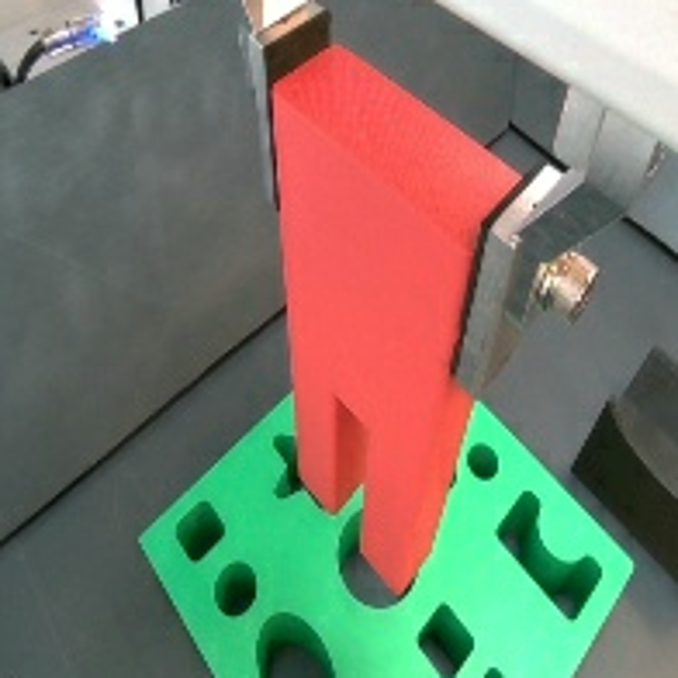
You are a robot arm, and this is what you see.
Now determine: the flat green board seen at (x=385, y=669) or point (x=157, y=261), which is farther from the camera?
Point (x=157, y=261) is further away.
Now determine: point (x=268, y=119) or point (x=236, y=582), which is farther from the camera?
Point (x=236, y=582) is further away.
Now determine: point (x=223, y=524) or point (x=655, y=91), which is farther from the camera?
Point (x=223, y=524) is further away.
What's the distance to point (x=147, y=589) from the camera position in centimetres?
That's 38.4 centimeters.
What's the range from the camera to point (x=153, y=236) in centimetres?
I'd estimate 43.4 centimeters.
